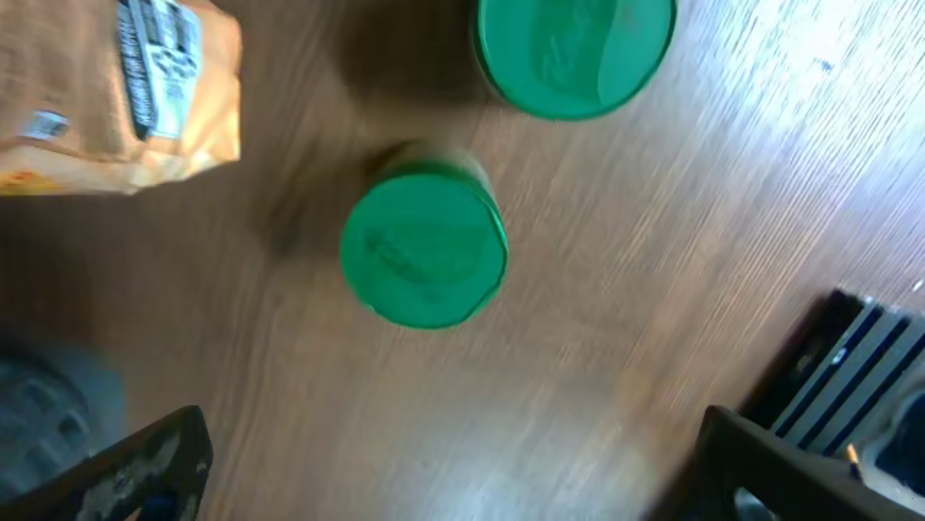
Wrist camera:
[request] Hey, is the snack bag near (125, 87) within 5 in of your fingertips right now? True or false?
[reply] False
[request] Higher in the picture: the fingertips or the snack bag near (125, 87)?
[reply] The snack bag near (125, 87)
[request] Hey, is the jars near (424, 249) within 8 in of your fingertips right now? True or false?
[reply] True
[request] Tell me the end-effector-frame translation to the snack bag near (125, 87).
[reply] Left by 4.7 in, up by 2.3 in, forward by 4.0 in
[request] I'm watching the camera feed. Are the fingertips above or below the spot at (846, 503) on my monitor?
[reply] Above
